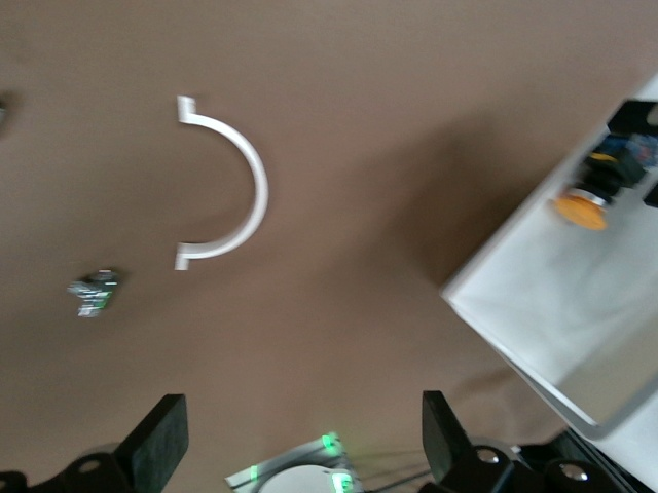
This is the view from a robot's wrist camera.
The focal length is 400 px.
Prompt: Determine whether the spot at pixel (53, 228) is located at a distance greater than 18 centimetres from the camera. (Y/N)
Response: Y

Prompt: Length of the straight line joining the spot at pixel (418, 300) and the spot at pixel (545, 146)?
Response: About 27.6 centimetres apart.

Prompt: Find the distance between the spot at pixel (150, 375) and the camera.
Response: 54.0 centimetres, roughly.

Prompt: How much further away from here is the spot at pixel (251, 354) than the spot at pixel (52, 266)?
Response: Estimated 11.3 centimetres.

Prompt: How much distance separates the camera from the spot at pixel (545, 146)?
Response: It's 53.9 centimetres away.

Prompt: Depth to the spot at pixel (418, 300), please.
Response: 59.6 centimetres from the camera.

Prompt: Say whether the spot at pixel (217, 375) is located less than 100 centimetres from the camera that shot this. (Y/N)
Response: Y

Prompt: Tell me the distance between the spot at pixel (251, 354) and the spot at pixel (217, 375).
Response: 5.7 centimetres or so.

